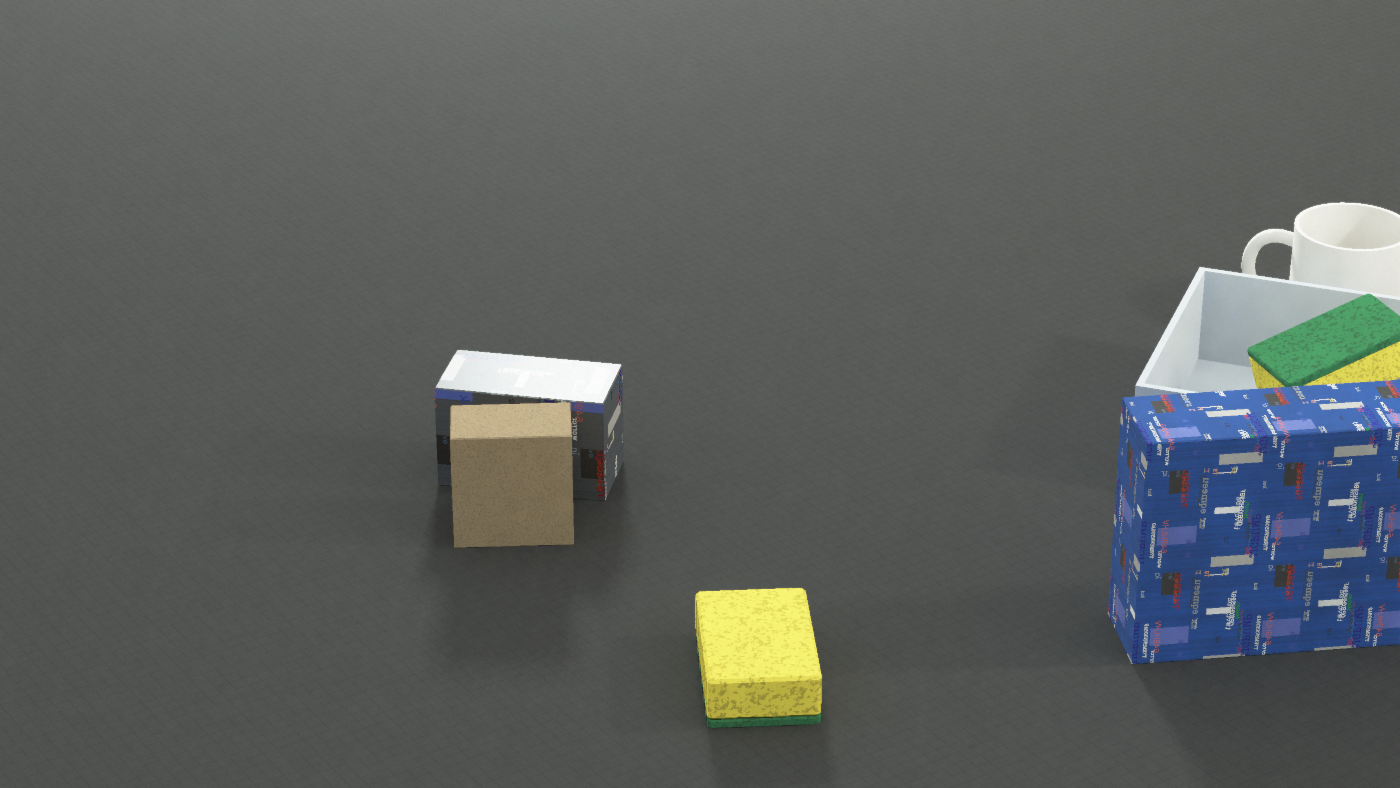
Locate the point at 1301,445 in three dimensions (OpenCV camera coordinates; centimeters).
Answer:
(36.5, 3.1, 198.8)

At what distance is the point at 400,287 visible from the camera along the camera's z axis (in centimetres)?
253.1

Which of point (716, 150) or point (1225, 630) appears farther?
point (716, 150)

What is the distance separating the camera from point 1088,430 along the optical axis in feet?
7.617

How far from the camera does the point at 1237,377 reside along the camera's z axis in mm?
2388

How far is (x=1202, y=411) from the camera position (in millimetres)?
2010

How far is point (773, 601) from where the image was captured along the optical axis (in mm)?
2048

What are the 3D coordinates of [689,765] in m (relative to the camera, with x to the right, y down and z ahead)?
(-0.006, 0.221, 1.948)

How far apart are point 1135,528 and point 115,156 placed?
3.609 ft

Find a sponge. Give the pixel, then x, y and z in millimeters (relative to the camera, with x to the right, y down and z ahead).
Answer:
[1332,348], at (432, -31, 2236)

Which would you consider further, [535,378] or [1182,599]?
[535,378]

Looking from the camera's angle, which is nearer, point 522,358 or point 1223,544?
point 1223,544

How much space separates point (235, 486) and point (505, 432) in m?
0.223

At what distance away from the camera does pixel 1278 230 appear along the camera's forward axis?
7.988ft

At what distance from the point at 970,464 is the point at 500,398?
13.12 inches

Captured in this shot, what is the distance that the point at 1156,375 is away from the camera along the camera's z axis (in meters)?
2.262

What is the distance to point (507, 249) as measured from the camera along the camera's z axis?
8.504 feet

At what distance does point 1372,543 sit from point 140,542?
0.805 m
